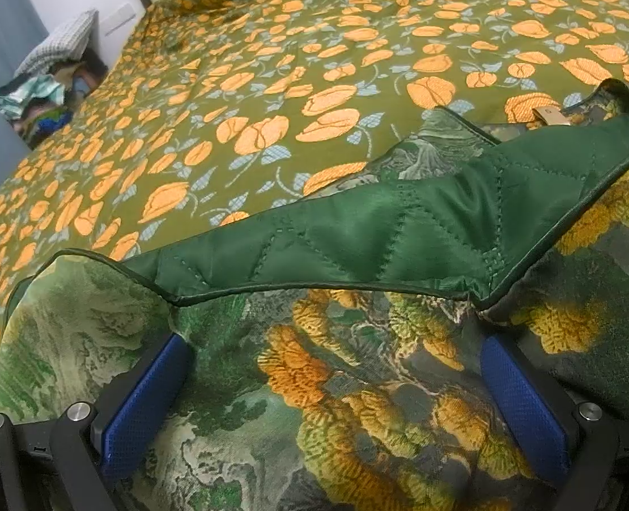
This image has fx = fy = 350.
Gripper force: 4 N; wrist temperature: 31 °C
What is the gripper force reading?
The gripper force reading is 4 N.
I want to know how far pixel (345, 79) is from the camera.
299 mm, roughly.
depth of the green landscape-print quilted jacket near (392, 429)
92 mm, roughly.
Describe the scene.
A gripper with two blue-padded fingers is at a green printed fabric item with orange and yellow flowers and a quilted green lining. It lies on an olive-green cloth patterned with orange flowers and pale blue leaves. Some folded or piled fabrics are in the background at the upper left.
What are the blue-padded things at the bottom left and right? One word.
Fingers
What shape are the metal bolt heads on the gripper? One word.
Round
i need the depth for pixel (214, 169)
Close to 269 mm.
